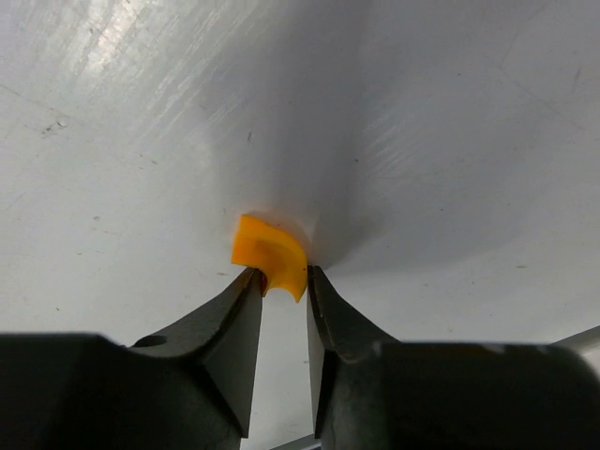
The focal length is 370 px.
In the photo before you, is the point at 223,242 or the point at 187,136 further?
the point at 223,242

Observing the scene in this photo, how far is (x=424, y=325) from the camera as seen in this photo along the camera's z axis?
182mm

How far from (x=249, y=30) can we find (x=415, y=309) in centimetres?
13.8

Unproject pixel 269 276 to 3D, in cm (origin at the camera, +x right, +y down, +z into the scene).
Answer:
(-1.1, 1.9, 14.3)

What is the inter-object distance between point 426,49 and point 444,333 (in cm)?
14.3

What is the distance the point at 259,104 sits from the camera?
10.4cm

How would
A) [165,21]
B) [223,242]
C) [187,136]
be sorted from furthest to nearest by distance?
[223,242] → [187,136] → [165,21]

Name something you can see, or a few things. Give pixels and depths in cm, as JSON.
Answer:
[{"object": "orange lego", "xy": [270, 251], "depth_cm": 13.7}]

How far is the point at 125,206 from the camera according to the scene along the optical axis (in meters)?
0.127

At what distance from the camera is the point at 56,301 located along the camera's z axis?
162 millimetres

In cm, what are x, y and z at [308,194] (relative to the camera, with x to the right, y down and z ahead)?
(0.3, -1.1, 12.5)

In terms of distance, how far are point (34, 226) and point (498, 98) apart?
0.160 meters

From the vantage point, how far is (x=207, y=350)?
6.8 cm

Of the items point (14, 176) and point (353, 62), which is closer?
point (353, 62)

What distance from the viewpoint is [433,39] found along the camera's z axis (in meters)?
0.093

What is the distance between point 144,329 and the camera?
17.9 cm

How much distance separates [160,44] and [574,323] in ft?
0.719

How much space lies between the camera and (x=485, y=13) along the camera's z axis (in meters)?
0.089
